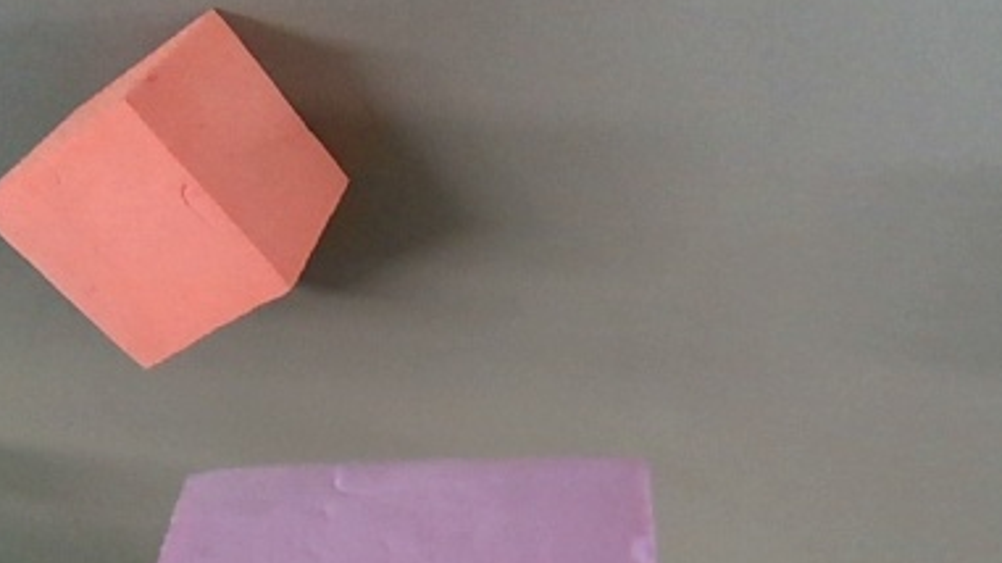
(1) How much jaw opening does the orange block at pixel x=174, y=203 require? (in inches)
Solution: 3.1 inches
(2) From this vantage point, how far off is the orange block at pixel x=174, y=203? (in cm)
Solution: 24.7 centimeters
